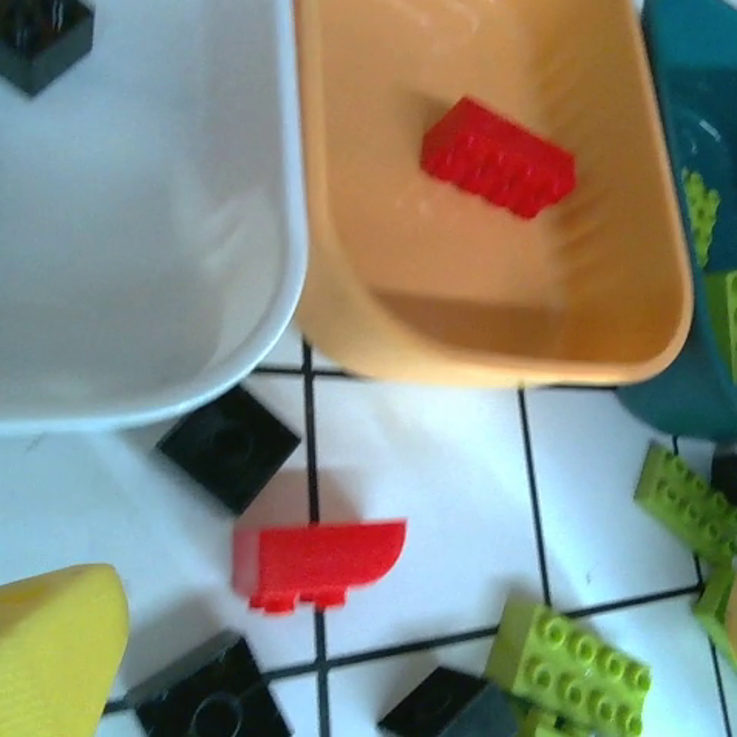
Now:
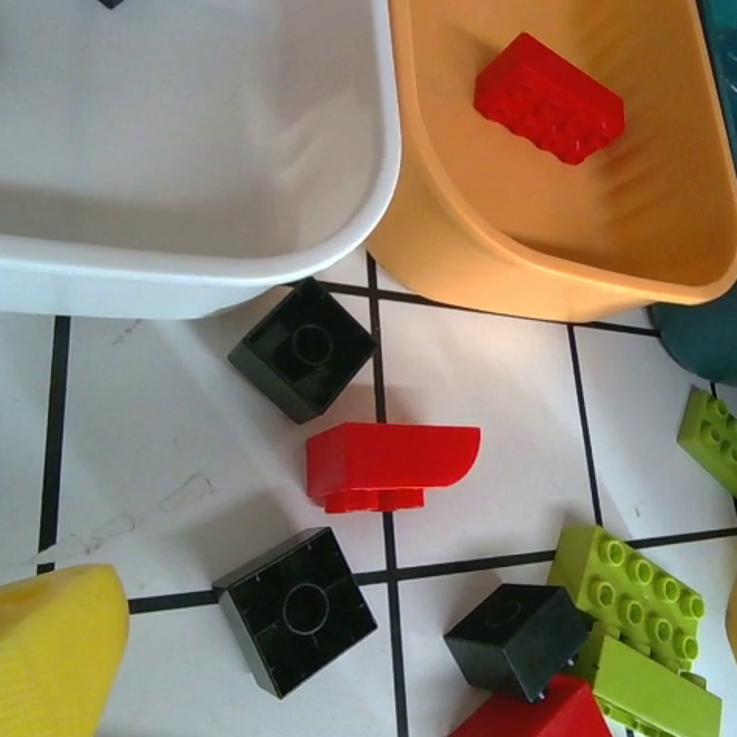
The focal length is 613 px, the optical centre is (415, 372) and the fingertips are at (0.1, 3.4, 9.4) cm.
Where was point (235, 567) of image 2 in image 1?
[149, 674]
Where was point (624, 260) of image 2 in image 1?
[579, 319]
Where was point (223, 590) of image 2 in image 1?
[129, 708]
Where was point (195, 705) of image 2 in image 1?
out of view
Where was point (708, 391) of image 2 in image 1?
[668, 446]
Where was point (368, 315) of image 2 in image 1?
[302, 398]
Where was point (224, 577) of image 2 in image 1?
[137, 687]
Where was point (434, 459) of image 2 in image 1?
[355, 560]
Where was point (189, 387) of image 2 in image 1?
[108, 487]
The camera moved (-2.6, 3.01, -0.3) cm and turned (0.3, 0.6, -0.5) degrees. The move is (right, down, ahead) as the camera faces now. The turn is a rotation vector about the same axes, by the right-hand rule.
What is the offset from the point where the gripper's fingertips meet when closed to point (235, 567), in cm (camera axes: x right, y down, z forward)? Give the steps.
In image 1: (149, 674)
Lens distortion: small
Without the rotation = (149, 674) rotated by (-0.3, -0.6, 0.5) degrees = (138, 677)
Disparity in y = 677 - 567 = 110 px
Pixels from centre = 677 - 372 = 305 px
Depth = (focal length * move down - pixels from centre * move ahead) / disparity = (613 * 3.01 - 305 * (-0.3)) / 110 = (1845.13 - (-91.5)) / 110 = 1936.63 / 110 = 17.6 cm
Right of the camera = (x - centre x) * depth / focal length = (235 - 415) * 17.6 / 613 = -5.2 cm
Down from the camera = (y - centre y) * depth / focal length = (567 - 372) * 17.6 / 613 = 5.6 cm
Offset = (right, down, depth) - fingertips = (-5.2, 5.6, 17.6) - (0.1, 3.4, 9.4) = (-5.3, 2.2, 8.2) cm
Between the fingers? no
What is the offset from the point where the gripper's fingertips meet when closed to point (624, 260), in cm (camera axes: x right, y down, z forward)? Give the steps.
In image 1: (579, 319)
Lens distortion: small
Without the rotation = (579, 319) rotated by (-0.3, -0.6, 0.5) degrees = (573, 324)
Disparity in y = 324 - 260 = 64 px
Pixels from centre = 324 - 372 = -48 px
Depth = (focal length * move down - pixels from centre * move ahead) / disparity = (613 * 3.01 - (-48) * (-0.3)) / 64 = (1845.13 - 14.4) / 64 = 1830.73 / 64 = 28.6 cm
Right of the camera = (x - centre x) * depth / focal length = (624 - 415) * 28.6 / 613 = 9.8 cm
Down from the camera = (y - centre y) * depth / focal length = (260 - 372) * 28.6 / 613 = -5.2 cm
Offset = (right, down, depth) - fingertips = (9.8, -5.2, 28.6) - (0.1, 3.4, 9.4) = (9.7, -8.6, 19.2) cm
Between the fingers? no
